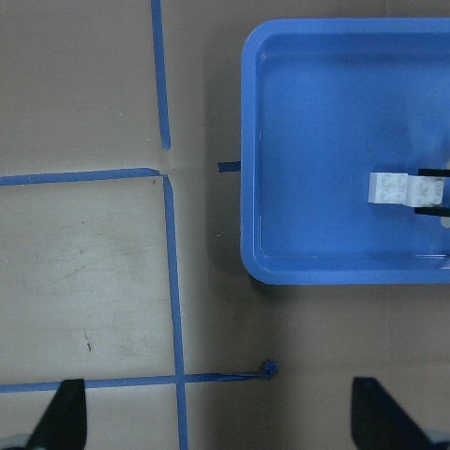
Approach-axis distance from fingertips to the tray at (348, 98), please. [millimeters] ~320 mm.
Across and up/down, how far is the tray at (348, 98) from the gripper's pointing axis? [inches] 6.1 in right, then 6.2 in up.
